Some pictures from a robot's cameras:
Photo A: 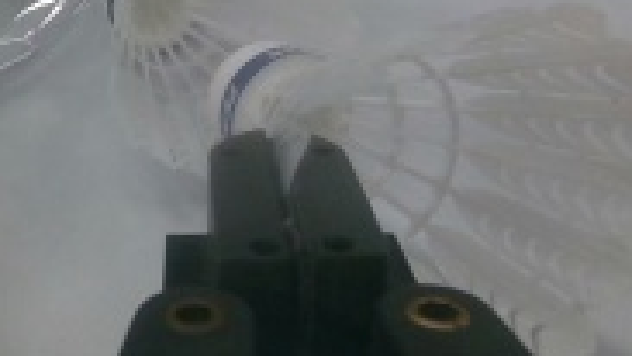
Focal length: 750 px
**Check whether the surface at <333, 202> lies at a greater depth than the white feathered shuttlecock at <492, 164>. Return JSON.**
{"estimate": false}

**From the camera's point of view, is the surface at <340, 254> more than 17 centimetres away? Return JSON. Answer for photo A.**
{"estimate": false}

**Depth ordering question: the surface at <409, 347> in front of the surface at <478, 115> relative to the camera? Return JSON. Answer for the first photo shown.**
{"estimate": true}

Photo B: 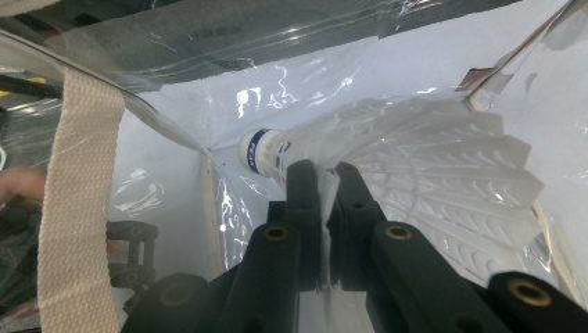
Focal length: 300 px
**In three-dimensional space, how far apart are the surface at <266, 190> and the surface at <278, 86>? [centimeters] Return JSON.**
{"estimate_cm": 10.6}

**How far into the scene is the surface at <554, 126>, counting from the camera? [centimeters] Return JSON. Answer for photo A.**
{"estimate_cm": 13.4}

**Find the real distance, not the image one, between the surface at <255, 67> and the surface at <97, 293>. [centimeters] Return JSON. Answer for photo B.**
{"estimate_cm": 24.0}

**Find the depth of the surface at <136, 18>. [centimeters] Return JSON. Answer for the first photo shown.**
{"estimate_cm": 19.6}

